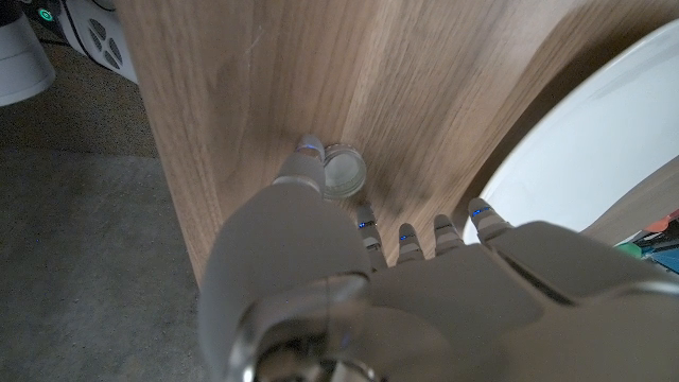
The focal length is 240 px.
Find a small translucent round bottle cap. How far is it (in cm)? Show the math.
Location: (345, 165)
Edges: (345, 144), (345, 197)
Apparent span = 197 - 144 = 53 px
Actual span ~ 3.6 cm
Distance = focal length * actual span / apparent span = 240 * 3.6 / 53 = 16.3 cm
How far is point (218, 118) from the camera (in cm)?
13.2
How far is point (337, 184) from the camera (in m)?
0.170
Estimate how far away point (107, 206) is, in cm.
82.1
